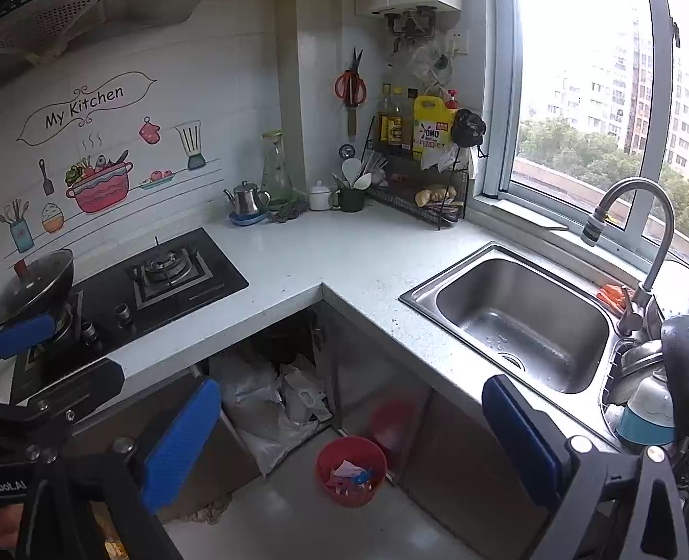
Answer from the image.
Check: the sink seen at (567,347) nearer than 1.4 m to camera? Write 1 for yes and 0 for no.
1

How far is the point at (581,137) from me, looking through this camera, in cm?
It's about 59.6 cm away.

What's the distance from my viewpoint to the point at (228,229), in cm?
Roughly 91.8 cm from the viewpoint.

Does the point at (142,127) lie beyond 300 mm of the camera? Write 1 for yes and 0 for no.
1

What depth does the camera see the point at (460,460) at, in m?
About 0.543 m.

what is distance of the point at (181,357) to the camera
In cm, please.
It's about 52.5 cm away.

